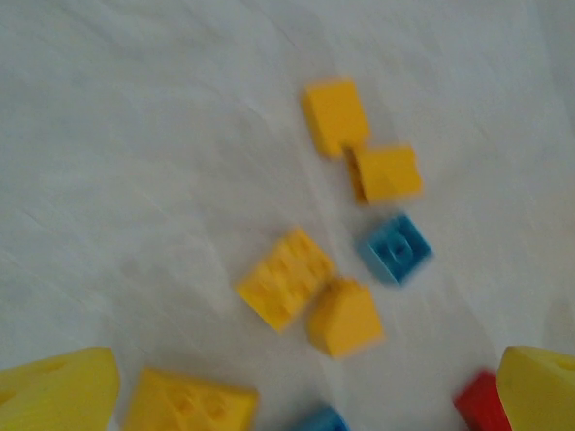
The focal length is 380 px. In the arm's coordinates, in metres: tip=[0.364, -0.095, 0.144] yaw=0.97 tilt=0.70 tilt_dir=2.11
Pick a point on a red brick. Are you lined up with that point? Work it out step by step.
Red brick: pixel (483, 405)
Where the gripper would land, going straight down: (232, 323)
Gap right in the image ≈ 0.148 m
Gap up in the image ≈ -0.053 m
Image right, in the arm's axes = (cos(yaw), sin(yaw)) = (cos(0.97), sin(0.97)) = (0.565, 0.825)
Image up, in the arm's axes = (-sin(yaw), cos(yaw)) = (-0.825, 0.565)
Move = gap right × image right + gap up × image up = 0.148 × (0.565, 0.825) + (-0.053) × (-0.825, 0.565) = (0.127, 0.092) m
Target = tip + move = (0.364, -0.095) + (0.127, 0.092) = (0.491, -0.003) m
Distance to move = √(0.127² + 0.092²) = 0.157 m
Lined up (within 0.02 m)? 0.157 ≥ 0.02, so no
